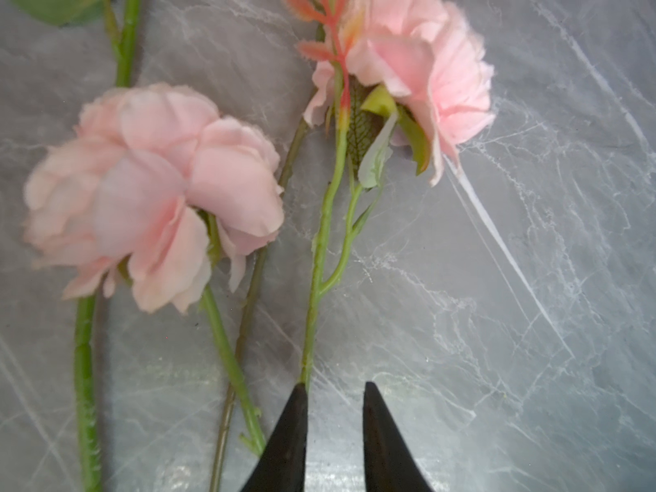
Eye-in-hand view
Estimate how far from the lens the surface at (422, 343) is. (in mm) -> 140 mm
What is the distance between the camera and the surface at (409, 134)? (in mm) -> 105 mm
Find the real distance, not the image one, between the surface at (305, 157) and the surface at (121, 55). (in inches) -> 3.4 in
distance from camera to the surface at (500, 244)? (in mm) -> 150 mm
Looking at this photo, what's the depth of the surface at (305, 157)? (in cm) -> 13.4 cm
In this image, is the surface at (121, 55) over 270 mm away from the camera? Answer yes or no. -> No
